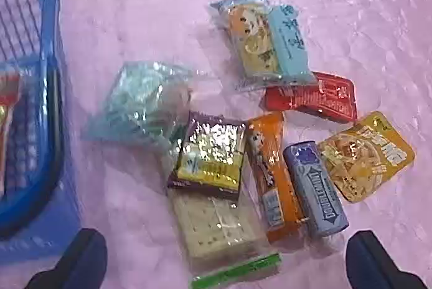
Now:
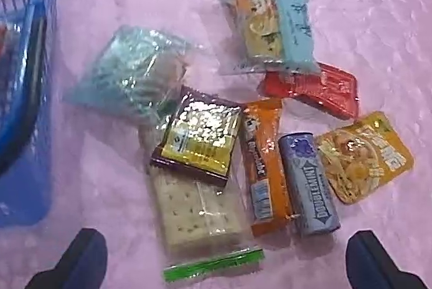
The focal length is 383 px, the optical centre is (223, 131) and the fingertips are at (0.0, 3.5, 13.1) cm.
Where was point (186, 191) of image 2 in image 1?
[202, 208]
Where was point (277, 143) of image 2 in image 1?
[282, 154]
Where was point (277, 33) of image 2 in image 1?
[271, 50]
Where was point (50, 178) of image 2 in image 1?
[77, 209]
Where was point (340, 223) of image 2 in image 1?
[349, 221]
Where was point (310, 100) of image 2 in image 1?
[310, 109]
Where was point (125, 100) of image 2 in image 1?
[138, 132]
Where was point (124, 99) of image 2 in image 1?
[137, 131]
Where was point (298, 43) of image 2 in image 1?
[292, 57]
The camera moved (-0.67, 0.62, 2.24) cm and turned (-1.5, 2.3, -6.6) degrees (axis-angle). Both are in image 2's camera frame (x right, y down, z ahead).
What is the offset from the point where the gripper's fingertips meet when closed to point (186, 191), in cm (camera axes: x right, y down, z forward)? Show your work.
Match in image 1: (202, 208)
Lens distortion: small
Corrected for the turn = (202, 208) rotated by (1.5, -2.3, 6.6) degrees = (179, 194)
Parallax in x = 179 - 186 = -7 px, too small to triangulate
Estimated depth ≈ 25.1 cm
Right of the camera = (x - centre x) · depth / focal length = (186 - 223) · 25.1 / 383 = -2.4 cm
Down from the camera = (y - centre y) · depth / focal length = (191 - 131) · 25.1 / 383 = 3.9 cm
Offset = (right, down, depth) - fingertips = (-2.4, 3.9, 25.1) - (0.0, 3.5, 13.1) = (-2.4, 0.4, 12.0) cm
Would the fingertips close on that exact spot? no
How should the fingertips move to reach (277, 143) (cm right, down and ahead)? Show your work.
Match in image 1: (282, 154)
Lens distortion: small
Corrected for the turn = (282, 154) rotated by (1.5, -2.3, 6.6) degrees = (264, 150)
Parallax in x = 264 - 277 = -13 px
Pixels from centre = 264 - 223 = 41 px
Depth = (focal length · move right - pixels from centre · move ahead) / parallax = (383 · (-0.67) - 41 · 2.24) / (-13) = (-256.61 - 91.84) / (-13) = -348.45 / (-13) = 26.8 cm
Right of the camera = (x - centre x) · depth / focal length = (277 - 223) · 26.8 / 383 = 3.8 cm
Down from the camera = (y - centre y) · depth / focal length = (143 - 131) · 26.8 / 383 = 0.8 cm
Offset = (right, down, depth) - fingertips = (3.8, 0.8, 26.8) - (0.0, 3.5, 13.1) = (3.8, -2.7, 13.7) cm
Would the fingertips close on that exact spot? no
